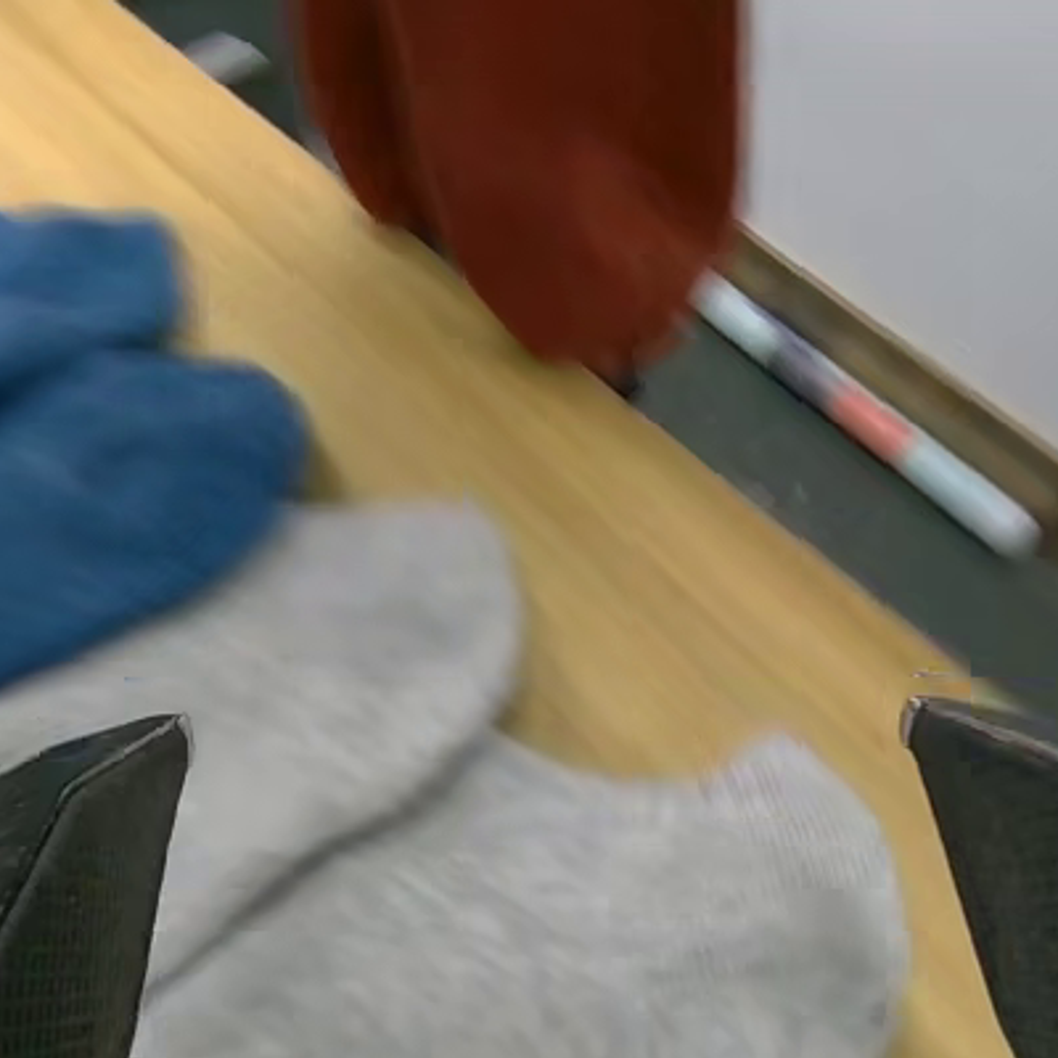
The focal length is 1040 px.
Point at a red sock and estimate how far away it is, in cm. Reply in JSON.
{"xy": [530, 146], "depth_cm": 23.7}
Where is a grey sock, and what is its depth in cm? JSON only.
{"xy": [517, 1035], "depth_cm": 16.1}
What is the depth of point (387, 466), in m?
0.232
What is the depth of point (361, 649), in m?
0.195
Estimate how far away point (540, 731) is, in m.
0.196
